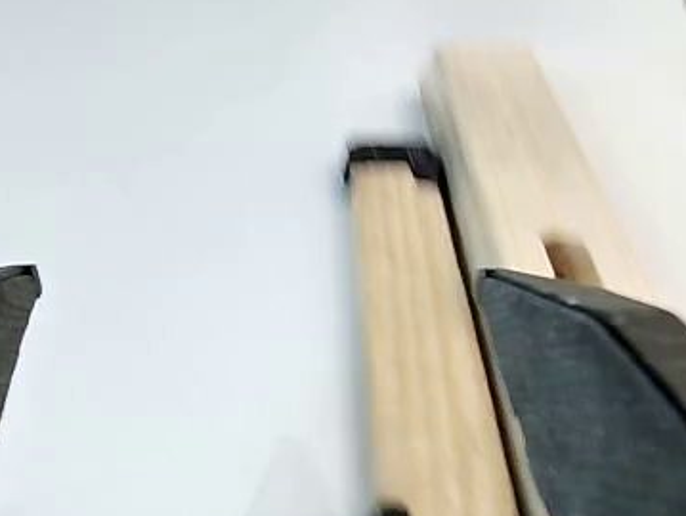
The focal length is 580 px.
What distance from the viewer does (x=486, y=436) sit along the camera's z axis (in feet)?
0.40

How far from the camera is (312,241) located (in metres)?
0.17

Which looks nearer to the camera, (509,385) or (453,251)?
(509,385)

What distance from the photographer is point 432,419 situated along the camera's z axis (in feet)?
0.40

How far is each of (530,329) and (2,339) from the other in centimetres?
7.6

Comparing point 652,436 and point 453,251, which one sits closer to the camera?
point 652,436

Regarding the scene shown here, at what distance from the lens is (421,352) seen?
0.437 ft

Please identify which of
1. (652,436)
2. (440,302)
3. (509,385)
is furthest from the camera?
(440,302)

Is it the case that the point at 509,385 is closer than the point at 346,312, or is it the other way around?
the point at 509,385

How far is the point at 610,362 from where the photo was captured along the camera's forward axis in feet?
0.23

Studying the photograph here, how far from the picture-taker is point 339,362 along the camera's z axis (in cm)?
14.3

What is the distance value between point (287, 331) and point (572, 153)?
0.307 feet

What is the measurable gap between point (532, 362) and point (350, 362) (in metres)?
0.06

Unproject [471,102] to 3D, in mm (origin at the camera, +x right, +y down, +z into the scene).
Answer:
(38, -47, 183)

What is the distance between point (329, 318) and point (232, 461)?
1.76 inches

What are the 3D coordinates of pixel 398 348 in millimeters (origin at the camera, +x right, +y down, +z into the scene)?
(12, 20, 133)

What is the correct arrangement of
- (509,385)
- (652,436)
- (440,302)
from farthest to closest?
(440,302) → (509,385) → (652,436)

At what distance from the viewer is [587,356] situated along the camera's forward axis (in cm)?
7.2

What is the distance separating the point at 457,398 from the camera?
12.7cm

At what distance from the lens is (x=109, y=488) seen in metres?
0.11

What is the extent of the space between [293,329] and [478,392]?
0.149 feet

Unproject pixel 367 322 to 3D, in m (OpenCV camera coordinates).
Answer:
(0.005, 0.015, 0.138)

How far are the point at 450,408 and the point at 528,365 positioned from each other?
0.136 ft
